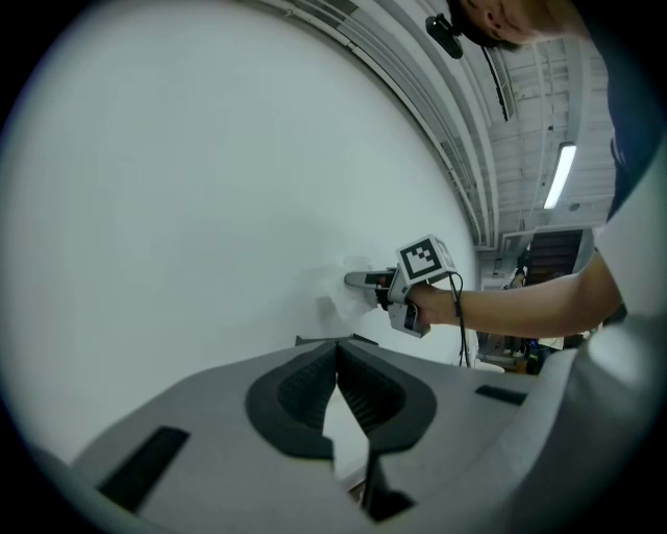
Query: how far away is the point at 276,186 from the camera in this shot
Answer in a sentence.
Result: The estimated depth of the point at 276,186 from the camera is 0.292 metres.
Query: I need to know which of the point at 422,129 and the point at 236,305 is farther from the camera. Answer in a sentence.
Result: Given the point at 422,129 and the point at 236,305, the farther one from the lens is the point at 422,129.
Query: Between the point at 281,162 and the point at 276,186, what's the distance? Answer in a sentence.
Result: The distance separating the point at 281,162 and the point at 276,186 is roughly 0.063 metres.
Query: Camera-to-point at 341,140 range? Answer in a sentence.
Result: The depth of the point at 341,140 is 0.409 metres.
Query: Which of these is closer to the viewer: the point at 321,191 or the point at 281,162? Answer in a sentence.
Result: Between the point at 321,191 and the point at 281,162, the one more in the foreground is the point at 281,162.
Query: Could you check if the point at 317,210 is closer to the camera than 0.1 metres? (Y/N)
Result: N
Query: How far is the point at 341,140 to the point at 422,129? Answer in a sentence.
Result: The point at 341,140 and the point at 422,129 sit about 1.259 metres from each other.
